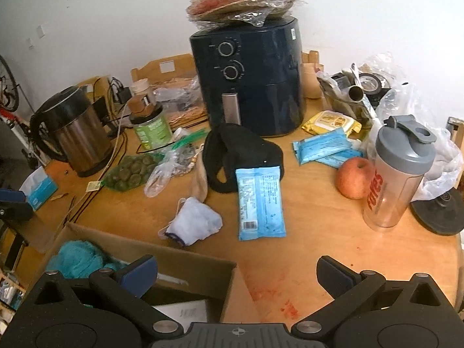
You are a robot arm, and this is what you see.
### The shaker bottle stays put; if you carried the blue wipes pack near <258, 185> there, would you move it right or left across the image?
Right

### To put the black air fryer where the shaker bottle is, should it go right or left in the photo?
Right

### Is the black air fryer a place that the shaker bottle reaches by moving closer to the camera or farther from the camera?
Farther

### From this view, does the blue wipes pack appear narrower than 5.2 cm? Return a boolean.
False

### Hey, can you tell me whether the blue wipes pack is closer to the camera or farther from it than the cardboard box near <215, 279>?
Farther

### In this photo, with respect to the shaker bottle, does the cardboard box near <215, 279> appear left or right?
Left

